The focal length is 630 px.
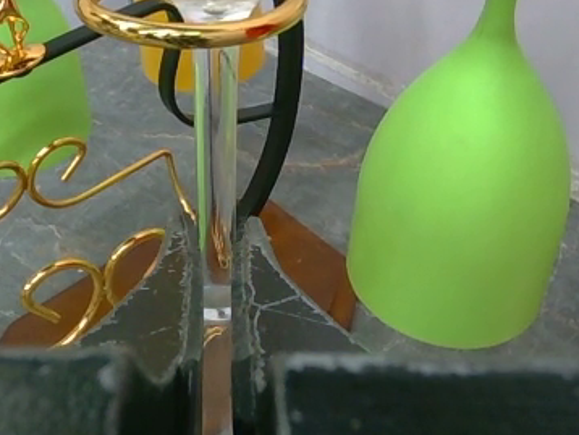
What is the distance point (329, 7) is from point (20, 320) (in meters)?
0.340

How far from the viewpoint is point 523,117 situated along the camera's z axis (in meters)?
0.219

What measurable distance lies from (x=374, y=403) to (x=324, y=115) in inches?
19.19

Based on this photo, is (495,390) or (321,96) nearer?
(495,390)

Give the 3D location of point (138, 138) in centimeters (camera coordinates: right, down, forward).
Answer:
(-12.5, -6.5, 50.8)

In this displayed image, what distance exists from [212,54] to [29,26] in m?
0.138

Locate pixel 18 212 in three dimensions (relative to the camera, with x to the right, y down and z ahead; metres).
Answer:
(-0.202, -0.003, 0.455)

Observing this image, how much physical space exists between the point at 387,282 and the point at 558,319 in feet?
0.523

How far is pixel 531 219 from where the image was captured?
228mm

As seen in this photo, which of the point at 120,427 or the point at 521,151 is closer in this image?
the point at 120,427

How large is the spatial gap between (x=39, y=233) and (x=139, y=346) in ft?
1.305

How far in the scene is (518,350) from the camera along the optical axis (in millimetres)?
358

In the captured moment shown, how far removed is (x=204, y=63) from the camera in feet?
0.351

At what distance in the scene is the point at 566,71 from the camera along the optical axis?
391 millimetres

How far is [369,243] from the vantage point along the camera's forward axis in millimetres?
259

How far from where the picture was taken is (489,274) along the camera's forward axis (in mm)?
237

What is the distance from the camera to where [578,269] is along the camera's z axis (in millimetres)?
393

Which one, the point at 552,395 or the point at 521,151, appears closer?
the point at 552,395

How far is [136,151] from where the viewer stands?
49.6cm

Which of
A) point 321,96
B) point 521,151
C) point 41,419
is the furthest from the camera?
point 321,96

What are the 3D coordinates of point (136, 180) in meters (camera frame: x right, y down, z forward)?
(-0.117, -0.028, 0.472)

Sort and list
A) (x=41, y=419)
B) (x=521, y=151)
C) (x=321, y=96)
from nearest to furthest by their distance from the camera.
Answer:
(x=41, y=419) → (x=521, y=151) → (x=321, y=96)

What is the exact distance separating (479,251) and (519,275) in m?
0.020
